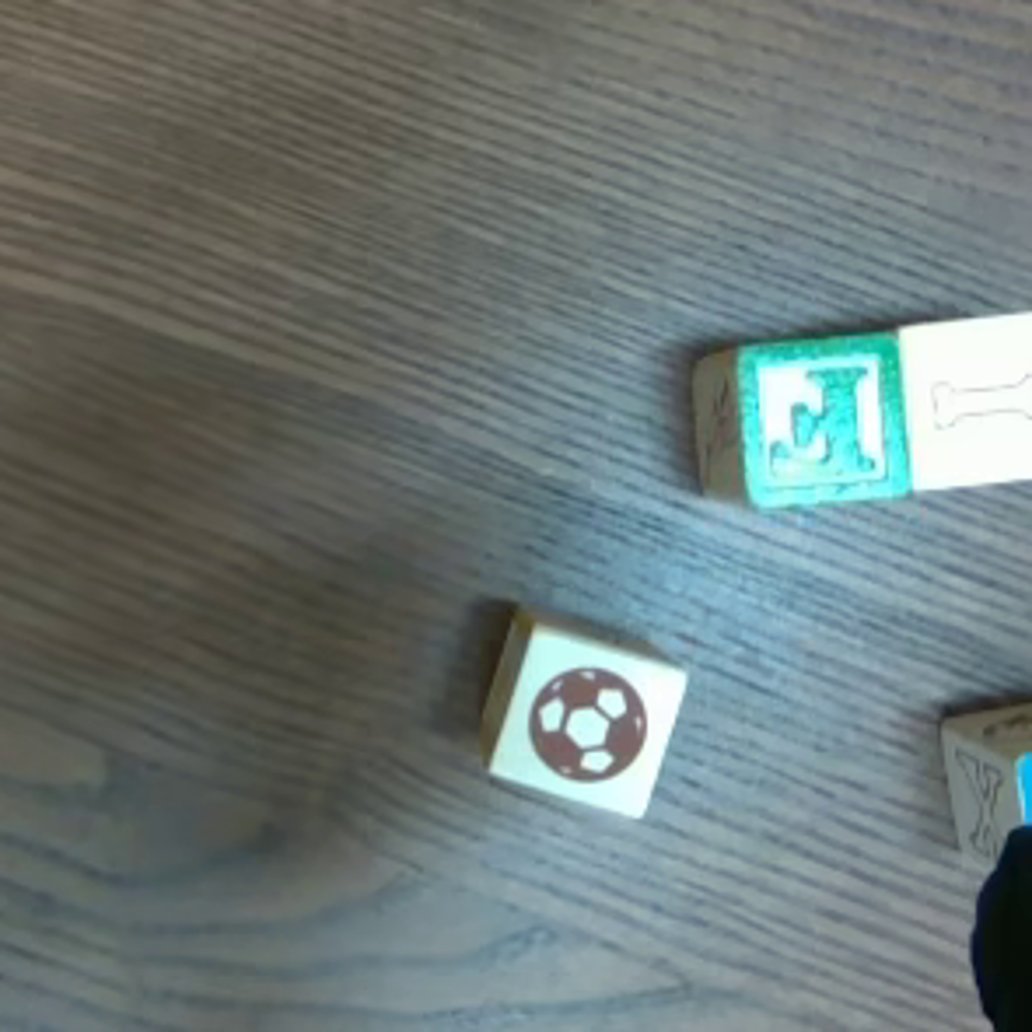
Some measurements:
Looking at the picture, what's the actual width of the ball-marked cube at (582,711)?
roughly 33 millimeters
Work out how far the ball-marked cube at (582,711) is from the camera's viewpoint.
211 millimeters.
